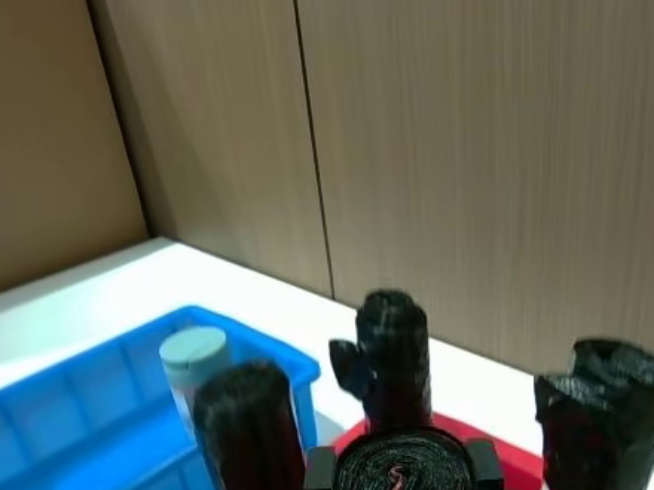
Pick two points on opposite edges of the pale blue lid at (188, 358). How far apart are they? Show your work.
Real size: about 4.6 cm
Edges: (164, 366), (226, 347)
Size in the image = sqrt((226 - 164)^2 + (366 - 347)^2) = 65 px
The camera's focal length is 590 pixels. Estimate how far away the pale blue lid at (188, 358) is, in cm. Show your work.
Distance from the camera = focal length * real size / size in the image = 590 * 4.6 / 65 = 41.8 cm
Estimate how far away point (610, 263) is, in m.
0.43
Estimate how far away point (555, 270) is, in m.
0.46
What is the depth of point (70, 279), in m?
0.79
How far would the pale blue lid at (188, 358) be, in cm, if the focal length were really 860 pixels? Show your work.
Distance from the camera = focal length * real size / size in the image = 860 * 4.6 / 65 = 60.9 cm
